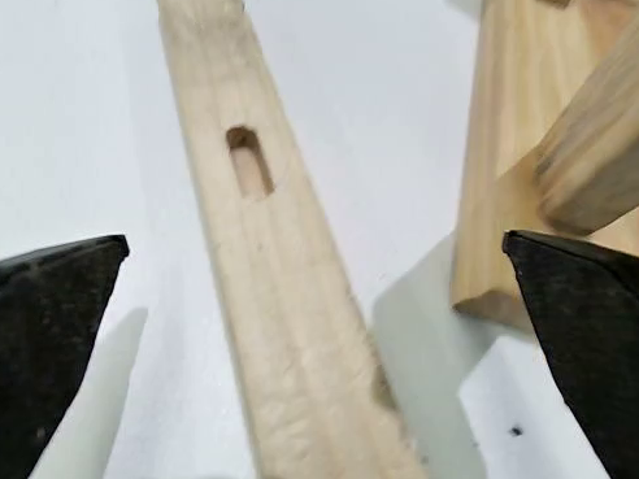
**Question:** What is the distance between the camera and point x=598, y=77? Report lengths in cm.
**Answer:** 11.5 centimeters.

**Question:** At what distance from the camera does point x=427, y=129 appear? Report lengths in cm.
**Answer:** 16.9 centimeters.

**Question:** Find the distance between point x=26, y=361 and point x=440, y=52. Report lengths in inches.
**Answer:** 7.9 inches.

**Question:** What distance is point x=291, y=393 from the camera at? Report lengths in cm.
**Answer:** 10.1 centimeters.

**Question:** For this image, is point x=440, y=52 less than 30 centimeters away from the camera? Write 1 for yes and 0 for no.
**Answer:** 1

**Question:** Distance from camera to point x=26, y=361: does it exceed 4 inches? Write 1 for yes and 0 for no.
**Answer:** 0

